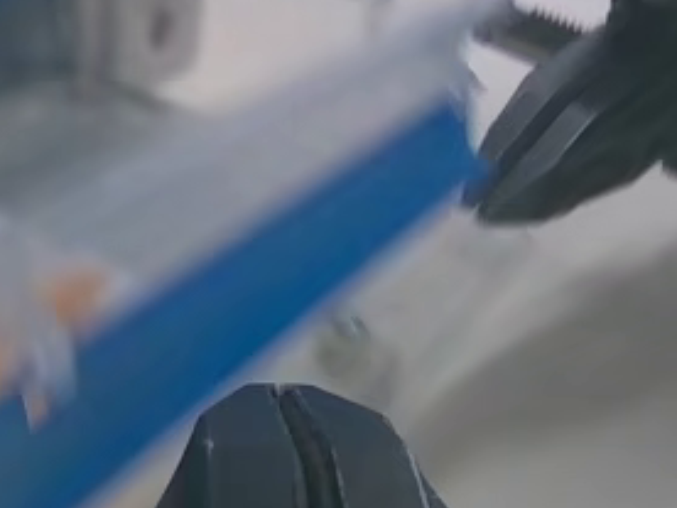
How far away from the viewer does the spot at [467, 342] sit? 0.264 meters.
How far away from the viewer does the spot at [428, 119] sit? 0.218 meters.
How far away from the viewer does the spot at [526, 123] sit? 0.245 meters.
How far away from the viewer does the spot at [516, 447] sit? 0.232 meters.
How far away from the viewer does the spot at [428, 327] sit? 0.267 meters.
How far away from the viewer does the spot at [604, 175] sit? 0.250 meters.
